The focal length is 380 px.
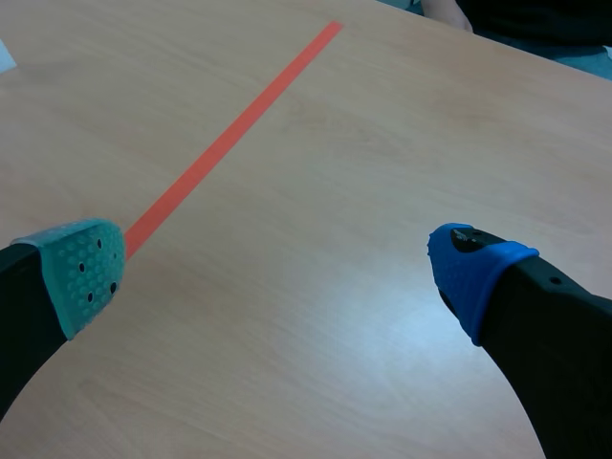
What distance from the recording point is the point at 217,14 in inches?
20.07

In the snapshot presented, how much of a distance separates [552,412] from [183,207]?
1.074 feet

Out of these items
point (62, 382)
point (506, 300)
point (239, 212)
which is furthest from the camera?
point (239, 212)

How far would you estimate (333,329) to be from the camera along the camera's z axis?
300mm

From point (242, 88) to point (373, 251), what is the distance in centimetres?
25.0

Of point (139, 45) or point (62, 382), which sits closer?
point (62, 382)

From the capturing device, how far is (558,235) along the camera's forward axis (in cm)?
36.0

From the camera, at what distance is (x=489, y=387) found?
0.933 feet

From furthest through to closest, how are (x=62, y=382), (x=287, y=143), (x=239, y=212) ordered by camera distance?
(x=287, y=143) → (x=239, y=212) → (x=62, y=382)

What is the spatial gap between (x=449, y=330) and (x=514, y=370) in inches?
9.38

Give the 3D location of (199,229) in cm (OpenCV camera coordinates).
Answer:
(-10.2, 0.1, 33.8)

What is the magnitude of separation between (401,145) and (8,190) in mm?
390

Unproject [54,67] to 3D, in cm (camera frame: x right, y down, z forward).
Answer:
(-30.4, -19.0, 43.6)

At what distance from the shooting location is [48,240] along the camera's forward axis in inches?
3.30

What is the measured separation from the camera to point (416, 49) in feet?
1.635

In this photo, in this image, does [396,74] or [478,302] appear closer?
[478,302]

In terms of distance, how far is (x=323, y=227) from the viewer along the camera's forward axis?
0.348 m

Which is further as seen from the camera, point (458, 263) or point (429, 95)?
point (429, 95)

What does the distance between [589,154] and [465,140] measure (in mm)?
144

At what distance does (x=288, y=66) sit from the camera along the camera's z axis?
463mm

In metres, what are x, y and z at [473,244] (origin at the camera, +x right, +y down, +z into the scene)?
(0.040, 0.004, 0.093)

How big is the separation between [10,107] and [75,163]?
118mm

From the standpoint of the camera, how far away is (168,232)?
334mm
